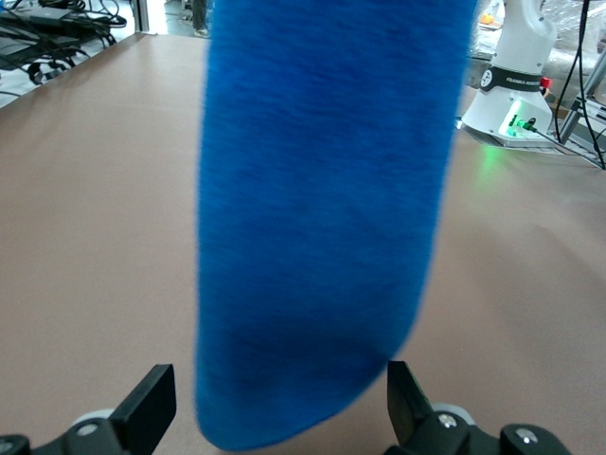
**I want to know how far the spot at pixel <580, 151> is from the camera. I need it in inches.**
32.8

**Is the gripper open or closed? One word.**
Open

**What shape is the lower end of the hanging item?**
It is rounded.

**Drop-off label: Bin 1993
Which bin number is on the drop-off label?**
The label gives bin number 1993.

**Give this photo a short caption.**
Blue fabric above a tan work surface

